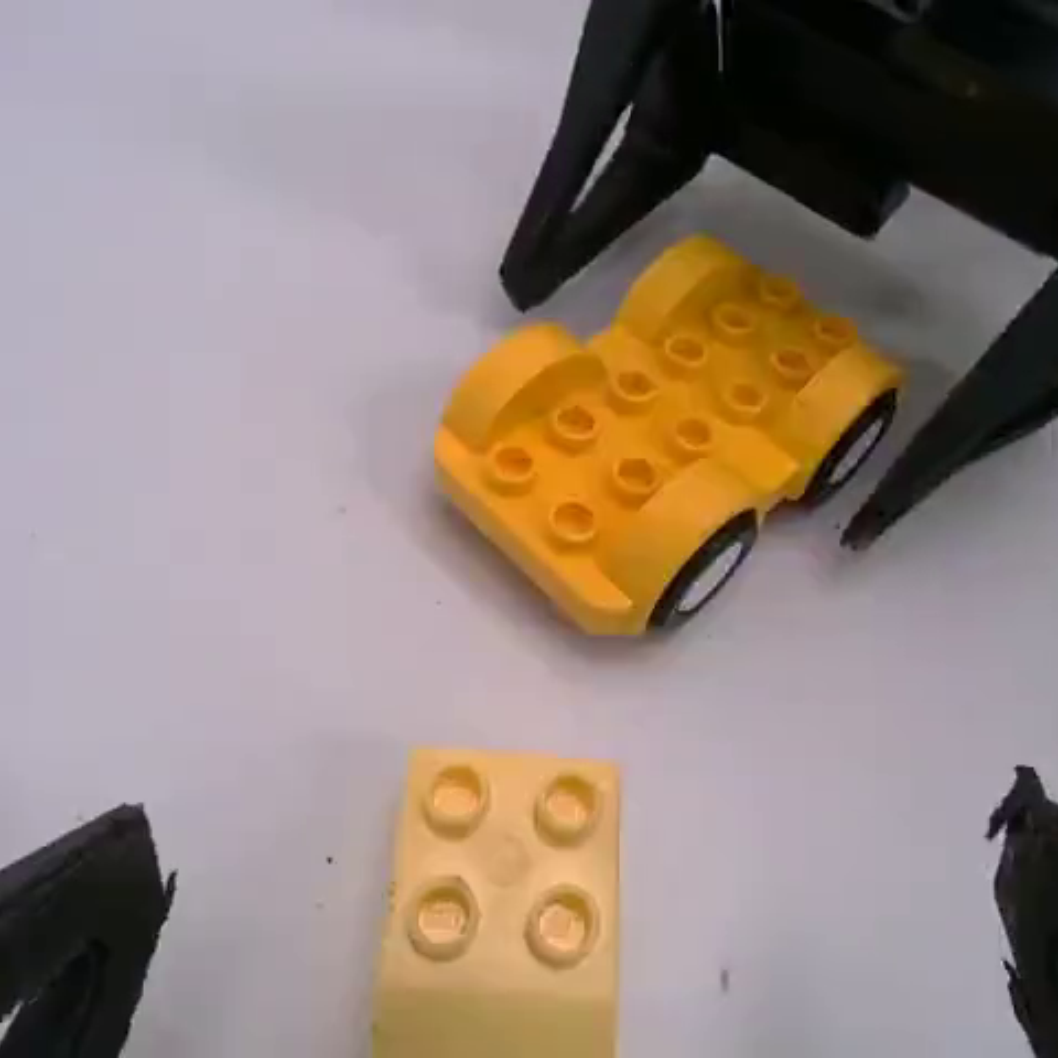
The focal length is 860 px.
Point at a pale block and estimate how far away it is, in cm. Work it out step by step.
Location: (501, 904)
Edges: (389, 903), (618, 903)
Size in the image = 618 - 389 = 229 px
Real size ≈ 3.1 cm
Distance = focal length · real size / size in the image = 860 · 3.1 / 229 = 11.6 cm
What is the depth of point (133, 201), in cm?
22.0
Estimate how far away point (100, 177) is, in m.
0.23
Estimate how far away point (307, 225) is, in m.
0.22
